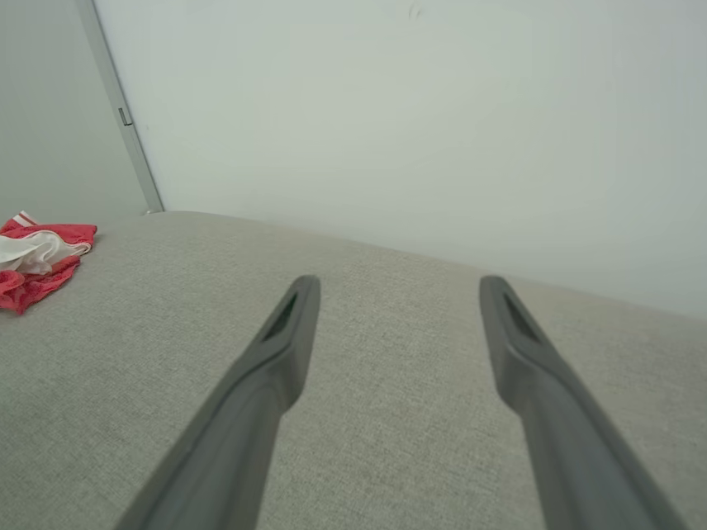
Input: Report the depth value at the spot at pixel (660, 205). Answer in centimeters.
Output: About 43.5 cm
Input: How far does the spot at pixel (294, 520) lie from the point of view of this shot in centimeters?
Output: About 20.6 cm
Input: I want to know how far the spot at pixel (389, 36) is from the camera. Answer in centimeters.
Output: About 52.3 cm
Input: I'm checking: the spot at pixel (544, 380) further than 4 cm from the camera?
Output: Yes
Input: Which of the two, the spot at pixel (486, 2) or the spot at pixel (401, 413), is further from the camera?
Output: The spot at pixel (486, 2)
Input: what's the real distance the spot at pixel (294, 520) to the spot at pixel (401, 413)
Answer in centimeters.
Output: About 8.5 cm
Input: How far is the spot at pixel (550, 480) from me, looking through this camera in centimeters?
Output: About 6.3 cm
